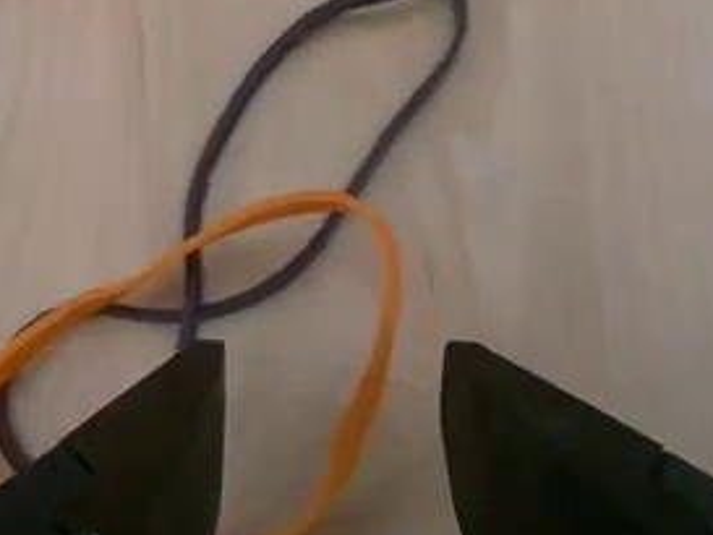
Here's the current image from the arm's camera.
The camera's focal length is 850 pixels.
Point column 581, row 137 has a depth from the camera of 13.3 centimeters.
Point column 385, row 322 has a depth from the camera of 12.6 centimeters.
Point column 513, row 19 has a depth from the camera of 13.7 centimeters.
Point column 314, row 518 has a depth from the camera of 11.9 centimeters.
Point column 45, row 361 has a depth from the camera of 12.4 centimeters.
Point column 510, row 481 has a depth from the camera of 8.6 centimeters.
